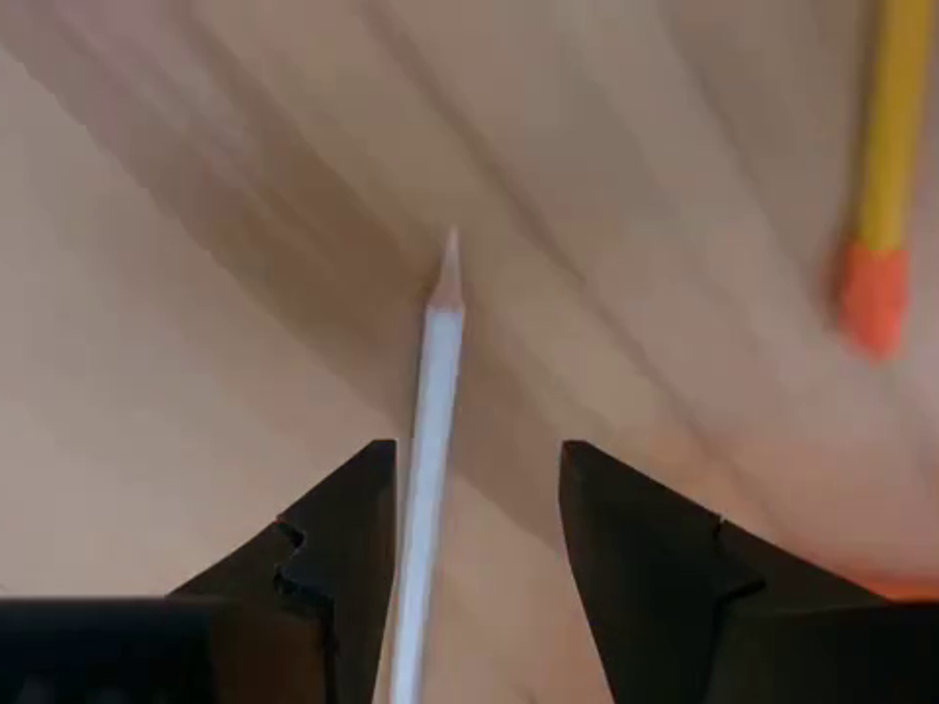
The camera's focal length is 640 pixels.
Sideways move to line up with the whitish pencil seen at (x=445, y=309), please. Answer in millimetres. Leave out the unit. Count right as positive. -7
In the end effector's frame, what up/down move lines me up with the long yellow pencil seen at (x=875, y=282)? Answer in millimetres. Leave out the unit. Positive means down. -24
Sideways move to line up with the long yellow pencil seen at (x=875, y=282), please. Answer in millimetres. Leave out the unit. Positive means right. 82
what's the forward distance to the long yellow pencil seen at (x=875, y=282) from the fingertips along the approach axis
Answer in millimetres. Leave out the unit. 31
